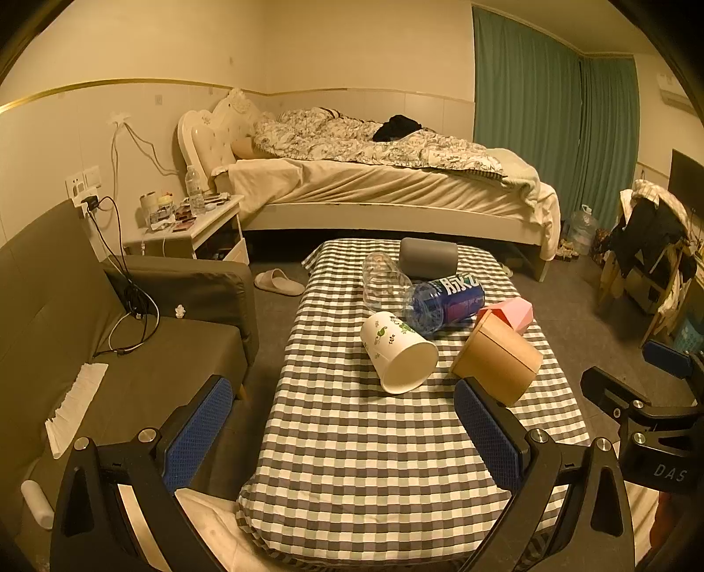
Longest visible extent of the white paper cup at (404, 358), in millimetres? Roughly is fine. 97 millimeters.
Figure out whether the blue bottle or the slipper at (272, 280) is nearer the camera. The blue bottle.
